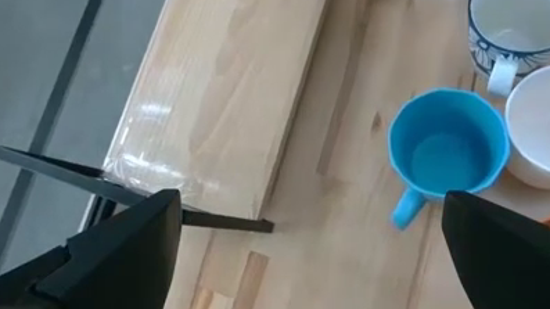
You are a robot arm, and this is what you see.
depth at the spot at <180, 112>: 49.1 centimeters
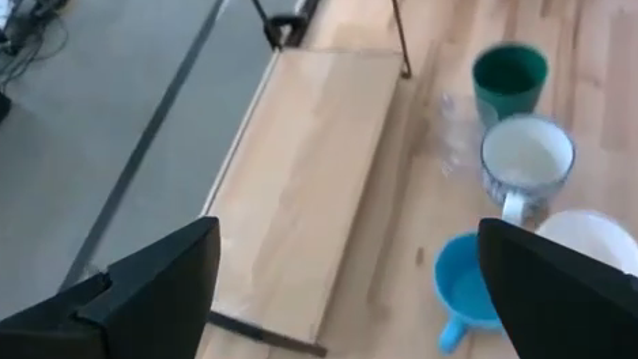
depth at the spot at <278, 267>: 52.1 centimeters
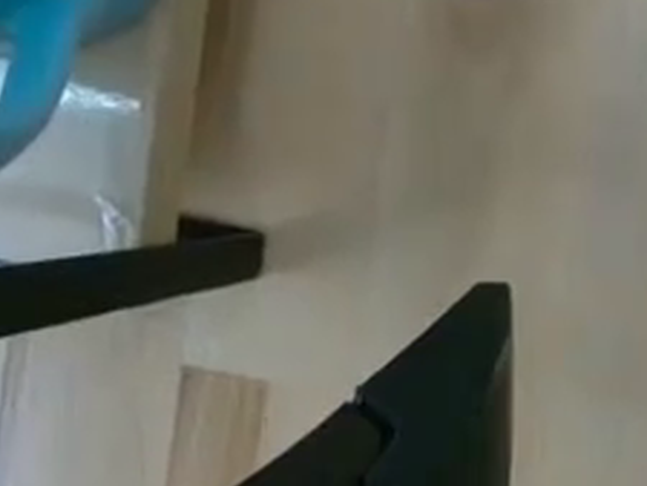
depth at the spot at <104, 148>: 18.4 centimeters
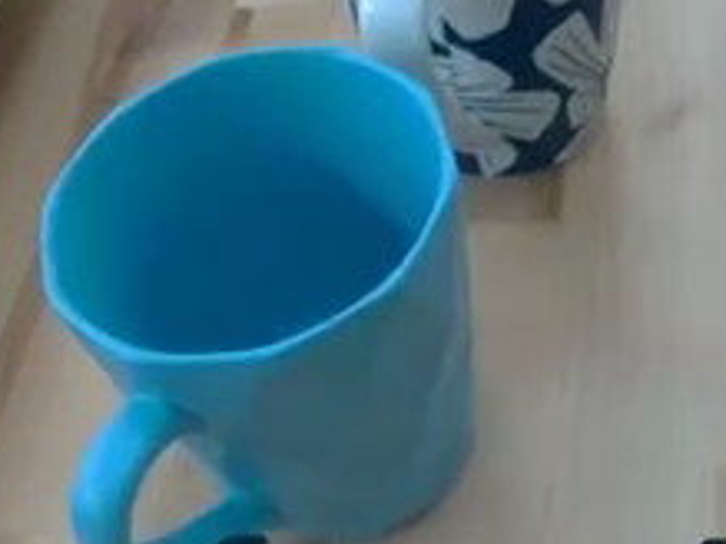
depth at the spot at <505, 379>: 29.5 centimeters
